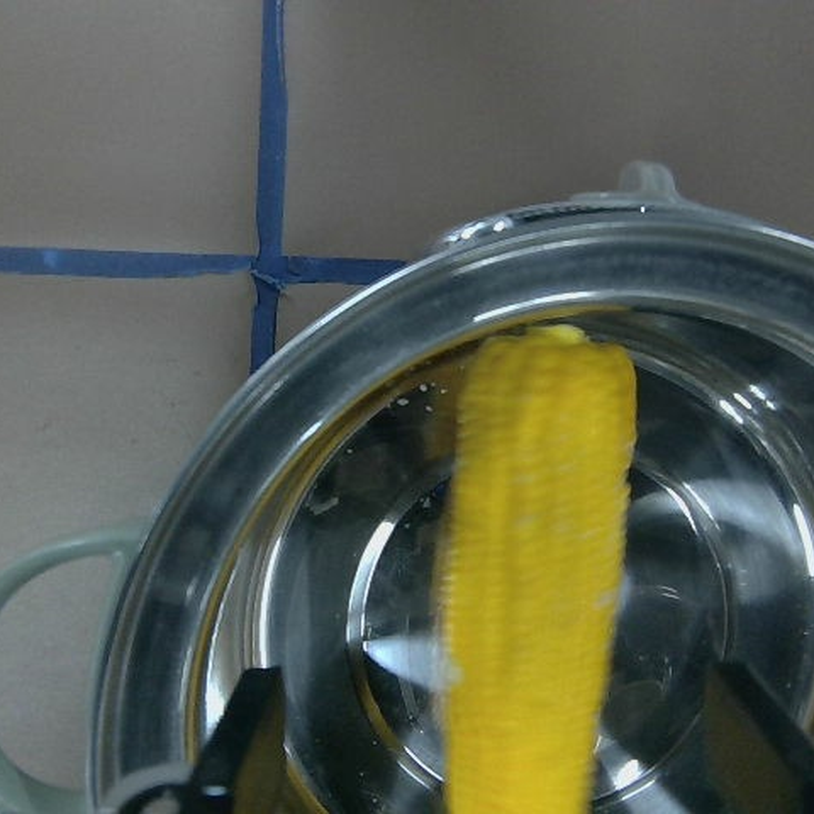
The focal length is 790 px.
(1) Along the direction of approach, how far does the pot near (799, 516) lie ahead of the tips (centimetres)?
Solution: 10.0 cm
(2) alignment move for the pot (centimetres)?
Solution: right 10.8 cm and up 1.2 cm
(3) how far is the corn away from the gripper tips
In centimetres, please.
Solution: 5.1 cm
